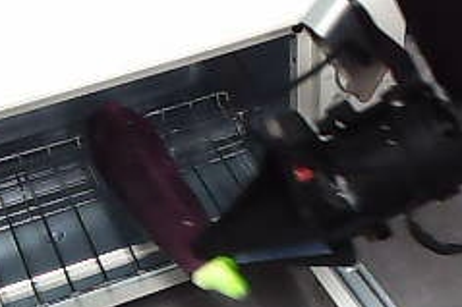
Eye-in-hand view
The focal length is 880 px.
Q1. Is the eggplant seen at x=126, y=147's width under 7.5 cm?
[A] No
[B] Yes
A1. B

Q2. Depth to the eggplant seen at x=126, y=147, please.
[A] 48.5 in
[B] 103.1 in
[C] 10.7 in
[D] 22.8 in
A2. D

